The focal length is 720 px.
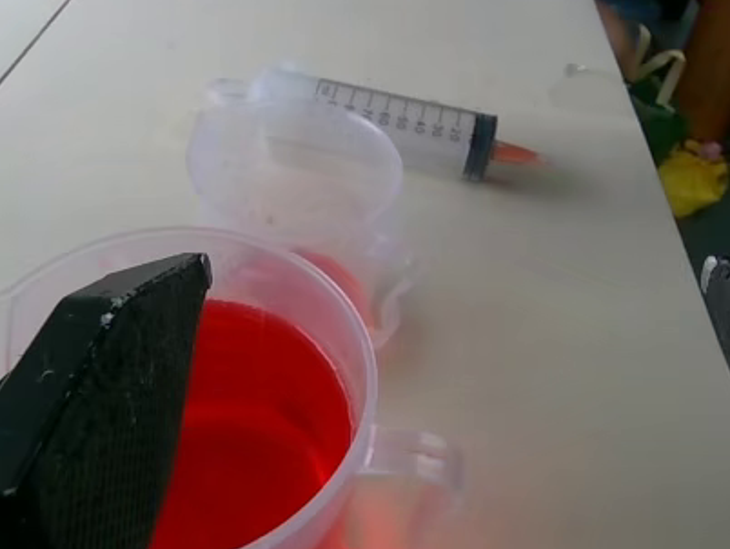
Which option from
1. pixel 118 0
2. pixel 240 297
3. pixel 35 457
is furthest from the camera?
pixel 118 0

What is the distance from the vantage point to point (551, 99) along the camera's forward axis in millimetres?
479

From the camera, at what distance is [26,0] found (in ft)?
1.62

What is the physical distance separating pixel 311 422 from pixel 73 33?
0.37m

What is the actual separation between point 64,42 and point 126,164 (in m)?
0.14

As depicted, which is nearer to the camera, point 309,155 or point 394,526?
point 394,526

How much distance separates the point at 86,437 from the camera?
6.7cm

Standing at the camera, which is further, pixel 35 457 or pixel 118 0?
pixel 118 0

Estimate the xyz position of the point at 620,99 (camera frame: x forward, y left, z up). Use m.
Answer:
(0.493, -0.180, 0.124)

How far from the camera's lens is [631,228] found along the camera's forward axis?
392mm

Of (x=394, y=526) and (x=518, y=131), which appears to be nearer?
(x=394, y=526)

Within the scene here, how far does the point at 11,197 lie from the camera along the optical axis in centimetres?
35.7

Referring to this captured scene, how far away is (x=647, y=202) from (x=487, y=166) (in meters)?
0.10

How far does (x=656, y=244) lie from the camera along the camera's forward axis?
38.5cm

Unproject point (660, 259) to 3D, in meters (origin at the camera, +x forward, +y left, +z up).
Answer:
(0.377, -0.157, 0.008)

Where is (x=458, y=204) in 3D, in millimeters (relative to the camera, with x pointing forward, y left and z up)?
(387, -51, 38)

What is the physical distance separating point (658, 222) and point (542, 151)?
0.08 metres

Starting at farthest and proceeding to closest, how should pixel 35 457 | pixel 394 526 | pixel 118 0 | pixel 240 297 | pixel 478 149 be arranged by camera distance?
pixel 118 0 > pixel 478 149 > pixel 394 526 > pixel 240 297 > pixel 35 457

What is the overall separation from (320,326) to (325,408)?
26mm

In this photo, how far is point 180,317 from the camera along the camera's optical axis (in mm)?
92

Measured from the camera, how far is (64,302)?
77 mm

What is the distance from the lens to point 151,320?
0.08m

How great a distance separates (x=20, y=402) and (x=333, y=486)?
0.10 m
